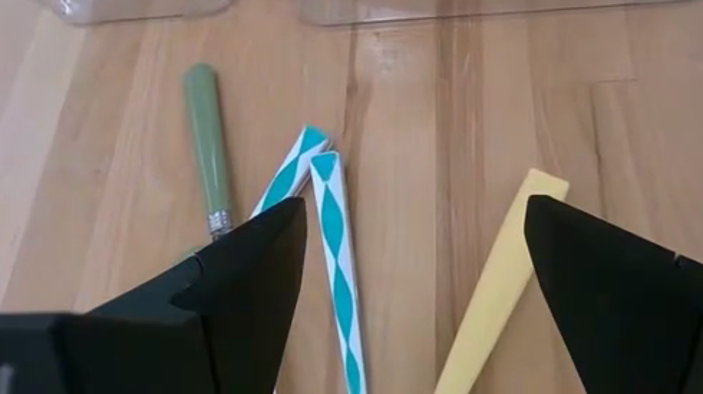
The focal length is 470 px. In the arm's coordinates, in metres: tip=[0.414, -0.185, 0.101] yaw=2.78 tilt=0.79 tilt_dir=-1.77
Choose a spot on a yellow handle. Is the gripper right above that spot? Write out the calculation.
Yellow handle: pixel (499, 288)
Spot straight below the gripper: (435, 281)
Error right in the image ~ 0.027 m
Error up in the image ~ -0.004 m
Image right, in the arm's axes = (cos(yaw), sin(yaw)) = (cos(2.78), sin(2.78)) = (-0.935, 0.354)
Image up, in the arm's axes = (-sin(yaw), cos(yaw)) = (-0.354, -0.935)
Move = error right * image right + error up * image up = 0.027 * (-0.935, 0.354) + (-0.004) * (-0.354, -0.935) = (-0.024, 0.013) m
Goal = tip + move = (0.414, -0.185) + (-0.024, 0.013) = (0.390, -0.172) m
Length of the move = sqrt((-0.024)**2 + 0.013**2) = 0.027 m
Lined up (within 0.02 m)? 0.027 >= 0.02, so no
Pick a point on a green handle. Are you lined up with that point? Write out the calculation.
Green handle: pixel (205, 145)
Spot straight below the gripper: (435, 281)
Error right in the image ~ -0.119 m
Error up in the image ~ 0.075 m
Image right, in the arm's axes = (cos(yaw), sin(yaw)) = (cos(2.78), sin(2.78)) = (-0.935, 0.354)
Image up, in the arm's axes = (-sin(yaw), cos(yaw)) = (-0.354, -0.935)
Move = error right * image right + error up * image up = -0.119 * (-0.935, 0.354) + 0.075 * (-0.354, -0.935) = (0.085, -0.112) m
Goal = tip + move = (0.414, -0.185) + (0.085, -0.112) = (0.499, -0.297) m
Length of the move = sqrt(0.085**2 + (-0.112)**2) = 0.141 m
Lined up (within 0.02 m)? 0.141 >= 0.02, so no
